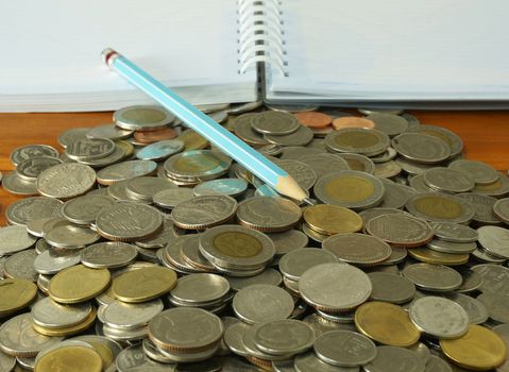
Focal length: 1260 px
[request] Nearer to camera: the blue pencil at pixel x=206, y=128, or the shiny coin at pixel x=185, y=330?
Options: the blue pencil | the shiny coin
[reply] the shiny coin
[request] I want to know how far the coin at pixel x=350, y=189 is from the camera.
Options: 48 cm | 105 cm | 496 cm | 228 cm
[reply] 48 cm
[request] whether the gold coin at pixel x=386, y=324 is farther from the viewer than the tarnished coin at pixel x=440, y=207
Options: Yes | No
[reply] No
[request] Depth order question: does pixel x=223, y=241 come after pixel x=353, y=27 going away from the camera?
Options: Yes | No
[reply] No
